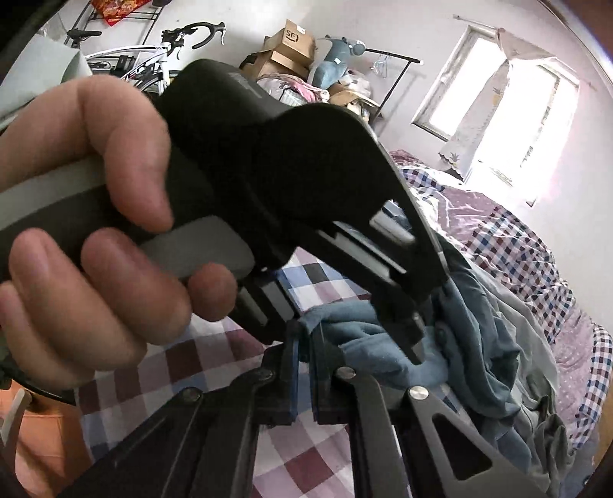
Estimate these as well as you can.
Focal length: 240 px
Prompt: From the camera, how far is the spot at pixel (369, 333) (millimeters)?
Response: 162

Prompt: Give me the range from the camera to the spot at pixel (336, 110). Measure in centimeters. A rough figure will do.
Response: 6

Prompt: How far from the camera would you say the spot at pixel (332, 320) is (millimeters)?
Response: 151

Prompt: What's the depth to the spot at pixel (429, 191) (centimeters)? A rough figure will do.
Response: 80

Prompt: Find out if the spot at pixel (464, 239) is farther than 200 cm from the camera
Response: No.

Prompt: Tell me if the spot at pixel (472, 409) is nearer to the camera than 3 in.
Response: No.

